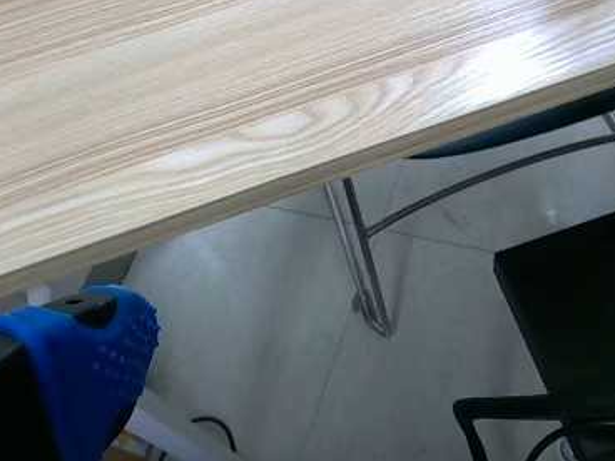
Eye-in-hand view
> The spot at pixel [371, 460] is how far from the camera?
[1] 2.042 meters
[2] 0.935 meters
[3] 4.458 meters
2
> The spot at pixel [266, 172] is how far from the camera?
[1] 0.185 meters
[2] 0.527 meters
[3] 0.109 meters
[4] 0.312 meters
4
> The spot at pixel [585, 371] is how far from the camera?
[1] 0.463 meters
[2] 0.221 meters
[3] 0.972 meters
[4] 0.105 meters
1
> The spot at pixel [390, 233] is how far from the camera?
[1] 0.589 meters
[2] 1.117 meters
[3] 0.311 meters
2
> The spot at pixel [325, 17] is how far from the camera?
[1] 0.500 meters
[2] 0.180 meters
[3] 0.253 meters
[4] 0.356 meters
4
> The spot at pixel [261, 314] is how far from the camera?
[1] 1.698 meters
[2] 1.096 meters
2
